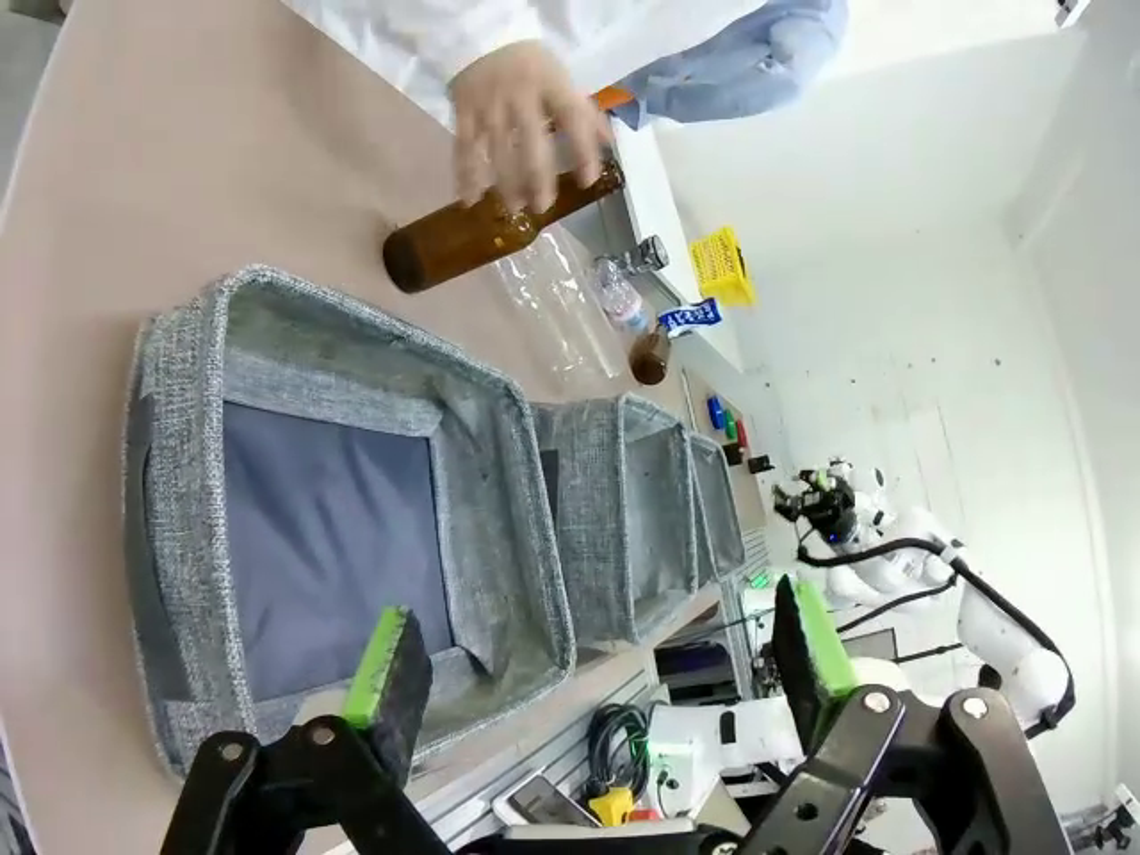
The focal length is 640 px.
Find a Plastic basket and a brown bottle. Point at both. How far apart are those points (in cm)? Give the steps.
Plastic basket: pixel (718, 259), depth ≈ 228.5 cm
Brown bottle: pixel (456, 239), depth ≈ 45.3 cm
Offset in the image plane ≈ 81.9 cm
Depth offset = 228.5 - 45.3 = 183.2 cm
Straight-line distance = sqrt(offset in the image plane^2 + depth offset^2) = sqrt(81.9^2 + 183.2^2) = 200.7 cm
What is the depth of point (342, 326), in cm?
33.2
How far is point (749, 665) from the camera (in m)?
2.017
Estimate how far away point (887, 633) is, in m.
2.617
